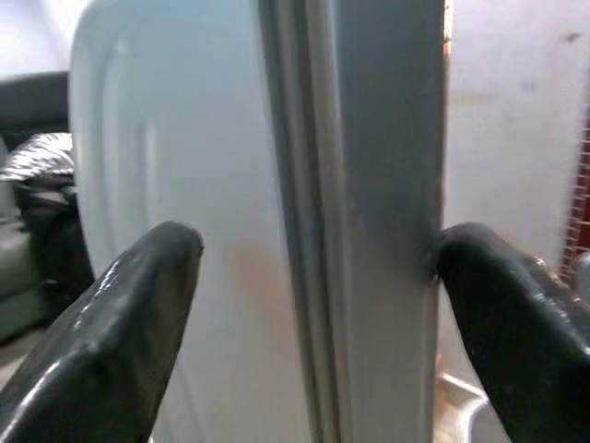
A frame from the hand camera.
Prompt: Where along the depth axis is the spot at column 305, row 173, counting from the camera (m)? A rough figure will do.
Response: I'd estimate 0.09 m.

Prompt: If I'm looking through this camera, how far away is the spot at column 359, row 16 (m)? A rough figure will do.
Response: Depth: 0.07 m.

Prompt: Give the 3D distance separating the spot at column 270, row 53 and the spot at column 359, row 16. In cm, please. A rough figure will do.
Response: They're about 2 cm apart.

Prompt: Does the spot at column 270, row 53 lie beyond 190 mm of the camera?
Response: Nope.

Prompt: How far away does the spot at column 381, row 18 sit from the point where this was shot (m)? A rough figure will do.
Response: Maybe 0.08 m.

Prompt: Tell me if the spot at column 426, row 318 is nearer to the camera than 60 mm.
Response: Nope.

